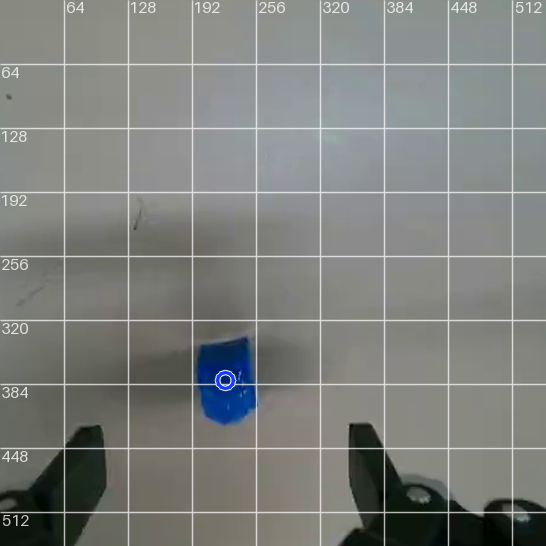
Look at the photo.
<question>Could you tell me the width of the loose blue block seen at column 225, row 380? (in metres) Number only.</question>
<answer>0.031</answer>
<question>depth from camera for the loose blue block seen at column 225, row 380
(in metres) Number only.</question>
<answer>0.247</answer>
